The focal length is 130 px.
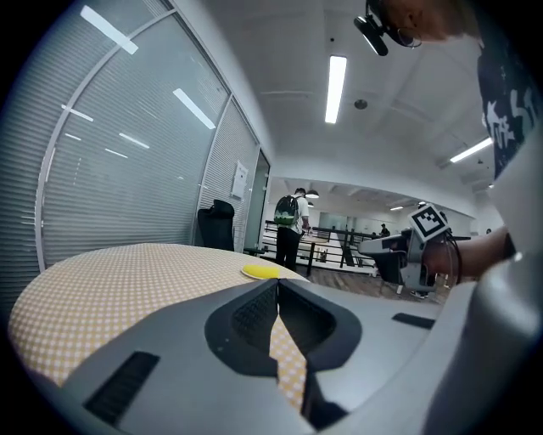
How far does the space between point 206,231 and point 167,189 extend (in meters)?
0.461

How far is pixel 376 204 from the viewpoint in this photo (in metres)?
4.026

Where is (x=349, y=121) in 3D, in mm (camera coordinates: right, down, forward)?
(1814, -2247, 2384)

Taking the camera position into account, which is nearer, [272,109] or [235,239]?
[235,239]

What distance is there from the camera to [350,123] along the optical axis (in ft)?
7.928

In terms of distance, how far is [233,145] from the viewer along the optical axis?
145.5 centimetres

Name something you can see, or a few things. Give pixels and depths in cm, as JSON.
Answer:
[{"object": "plate", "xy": [246, 273], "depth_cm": 50.2}]

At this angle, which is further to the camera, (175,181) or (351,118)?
(351,118)

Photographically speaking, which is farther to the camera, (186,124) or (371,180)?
(371,180)

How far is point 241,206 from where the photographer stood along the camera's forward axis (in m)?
1.914

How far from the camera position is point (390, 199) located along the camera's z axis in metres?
3.816

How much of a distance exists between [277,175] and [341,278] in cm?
275.3

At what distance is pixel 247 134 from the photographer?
171.8 cm

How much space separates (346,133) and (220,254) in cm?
380.1

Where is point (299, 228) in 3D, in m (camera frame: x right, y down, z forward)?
(0.406, 0.186, 1.960)

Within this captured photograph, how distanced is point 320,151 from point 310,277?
2.898m

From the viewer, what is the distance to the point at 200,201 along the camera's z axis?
3.616 feet

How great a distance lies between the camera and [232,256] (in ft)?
2.412
